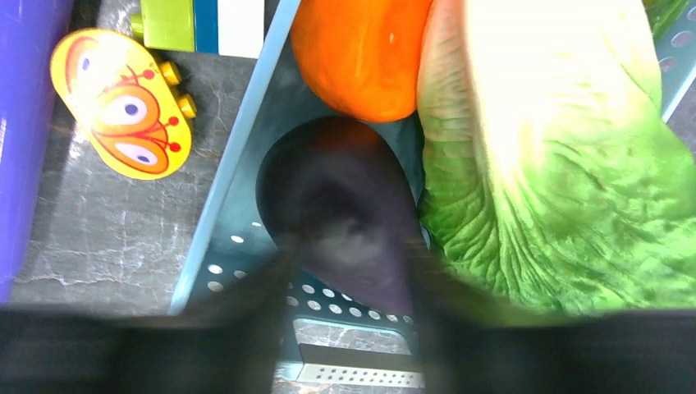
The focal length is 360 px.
The distance between the lens and the point at (376,364) is 18 cm.
The vector from the point at (376,364) to the point at (12,228) has a length of 18 cm.
The actual distance between the point at (116,133) and the point at (655,159) is close to 21 cm.
Seen from the camera, the point at (36,158) lies at a depth of 15 cm.
The distance of the point at (36,158) from the point at (50,48) is about 5 cm.
